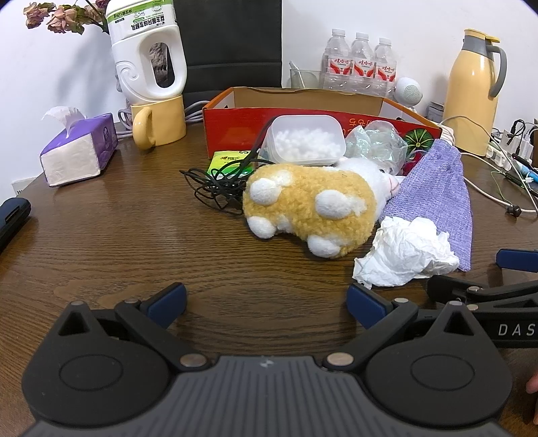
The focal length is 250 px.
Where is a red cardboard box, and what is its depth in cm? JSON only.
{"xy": [235, 134], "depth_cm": 29.5}
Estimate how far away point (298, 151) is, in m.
0.201
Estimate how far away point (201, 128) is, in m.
0.442
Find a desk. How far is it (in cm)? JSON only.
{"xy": [101, 235], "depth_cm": 20.1}
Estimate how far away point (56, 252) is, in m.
0.180
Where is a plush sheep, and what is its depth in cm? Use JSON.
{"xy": [309, 208], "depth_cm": 15.9}
